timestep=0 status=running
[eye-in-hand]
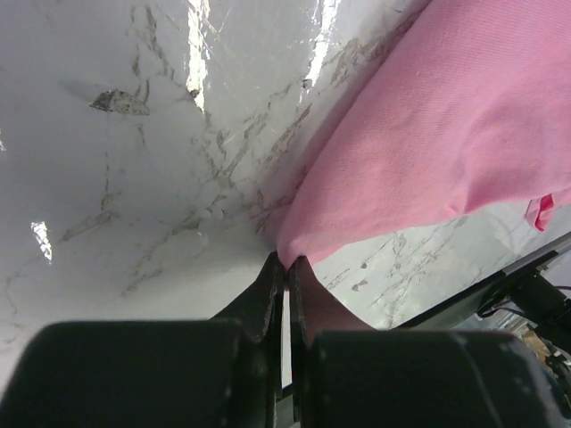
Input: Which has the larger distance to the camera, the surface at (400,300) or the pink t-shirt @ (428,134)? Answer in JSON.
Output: {"answer": "surface at (400,300)"}
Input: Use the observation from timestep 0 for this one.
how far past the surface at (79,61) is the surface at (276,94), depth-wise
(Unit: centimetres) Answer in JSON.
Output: {"answer_cm": 3.0}
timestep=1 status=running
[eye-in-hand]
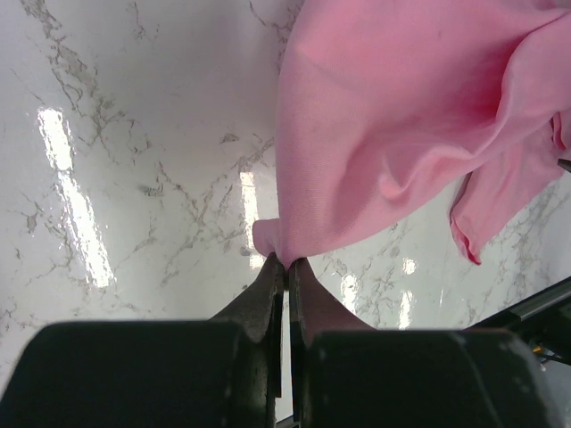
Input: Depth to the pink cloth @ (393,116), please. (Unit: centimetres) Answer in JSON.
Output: {"answer_cm": 28.1}
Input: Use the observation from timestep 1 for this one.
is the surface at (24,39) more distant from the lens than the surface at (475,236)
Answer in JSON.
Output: {"answer": false}
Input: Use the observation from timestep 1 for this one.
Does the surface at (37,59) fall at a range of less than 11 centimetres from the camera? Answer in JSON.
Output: {"answer": false}
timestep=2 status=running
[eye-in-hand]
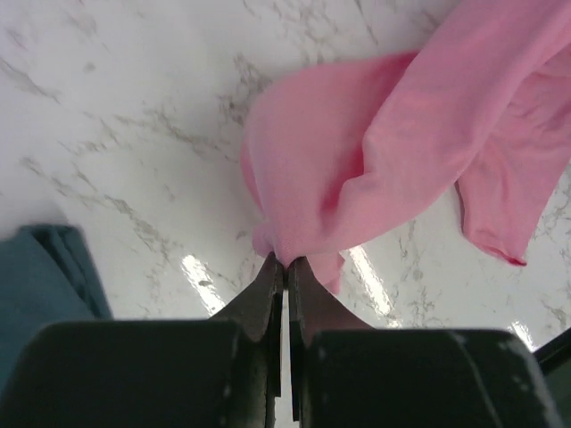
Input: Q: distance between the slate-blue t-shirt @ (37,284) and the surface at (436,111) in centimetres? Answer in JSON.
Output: {"answer_cm": 38.1}
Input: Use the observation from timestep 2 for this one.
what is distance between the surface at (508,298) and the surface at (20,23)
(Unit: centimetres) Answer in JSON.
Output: {"answer_cm": 61.9}
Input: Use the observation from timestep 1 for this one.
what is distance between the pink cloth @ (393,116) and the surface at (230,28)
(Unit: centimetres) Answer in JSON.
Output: {"answer_cm": 14.0}
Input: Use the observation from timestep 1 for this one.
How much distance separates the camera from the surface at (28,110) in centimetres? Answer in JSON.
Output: {"answer_cm": 18.9}
